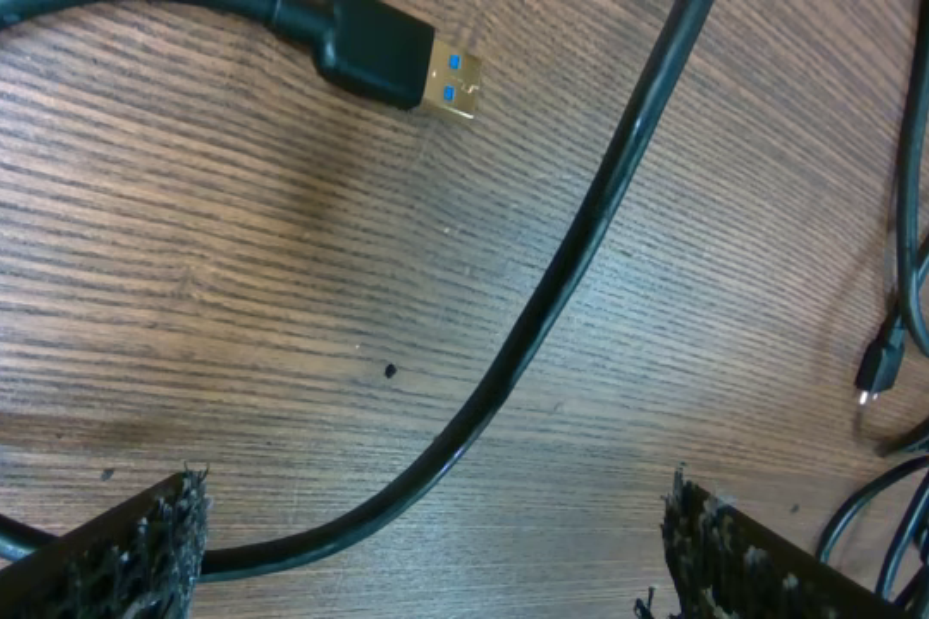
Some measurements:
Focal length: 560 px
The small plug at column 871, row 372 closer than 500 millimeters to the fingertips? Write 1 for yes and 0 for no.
1
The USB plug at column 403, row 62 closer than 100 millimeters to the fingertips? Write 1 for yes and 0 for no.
1
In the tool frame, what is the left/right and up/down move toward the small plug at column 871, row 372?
right: 175 millimeters, then down: 50 millimeters
